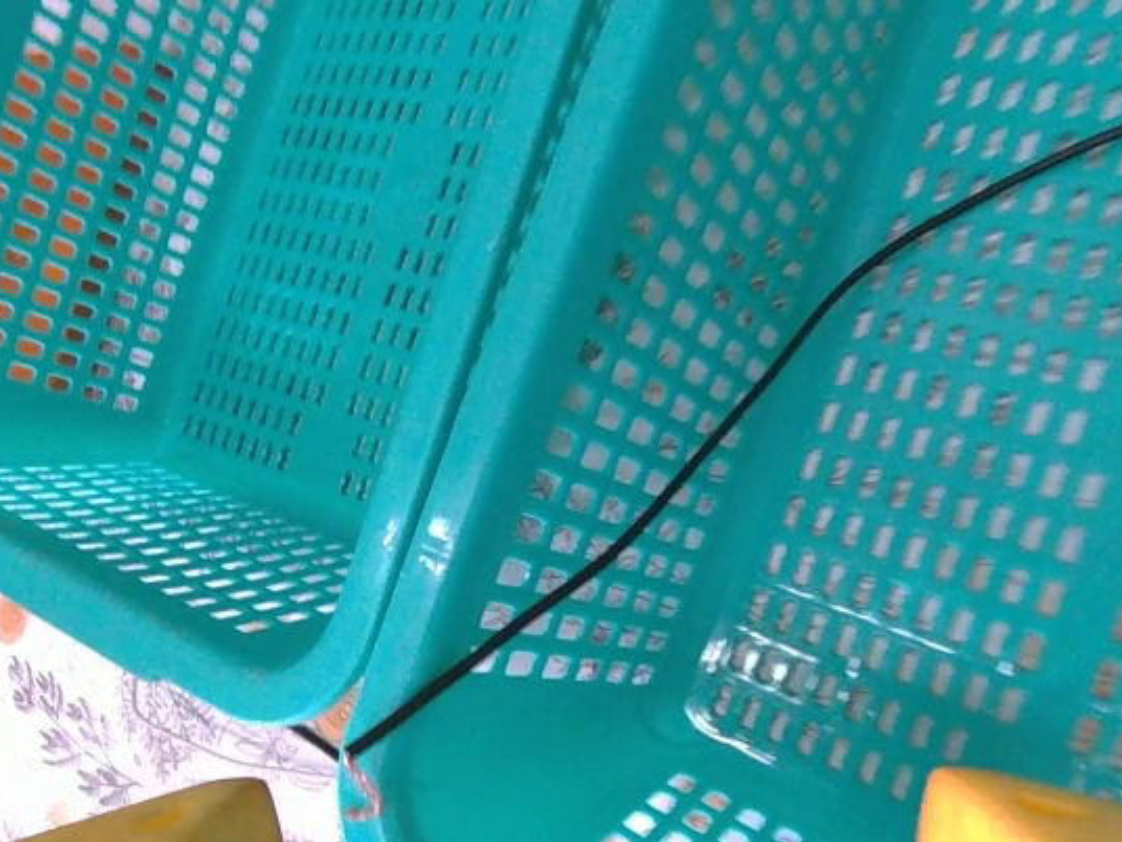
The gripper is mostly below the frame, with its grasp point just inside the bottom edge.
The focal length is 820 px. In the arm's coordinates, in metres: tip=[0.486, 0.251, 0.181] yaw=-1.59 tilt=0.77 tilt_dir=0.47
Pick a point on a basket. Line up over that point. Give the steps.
Basket: pixel (968, 543)
Spot straight below the gripper: (824, 734)
Gap right in the image ≈ 0.043 m
Gap up in the image ≈ 0.052 m
Image right, in the arm's axes = (cos(yaw), sin(yaw)) = (cos(-1.59), sin(-1.59)) = (-0.019, -1.000)
Image up, in the arm's axes = (-sin(yaw), cos(yaw)) = (1.000, -0.019)
Move = gap right · image right + gap up · image up = 0.043 · (-0.019, -1.000) + 0.052 · (1.000, -0.019) = (0.051, -0.044) m
Goal = tip + move = (0.486, 0.251) + (0.051, -0.044) = (0.537, 0.207) m
Distance to move = √(0.051² + (-0.044)²) = 0.067 m
Lined up already (within 0.02 m)? 0.067 ≥ 0.02, so no
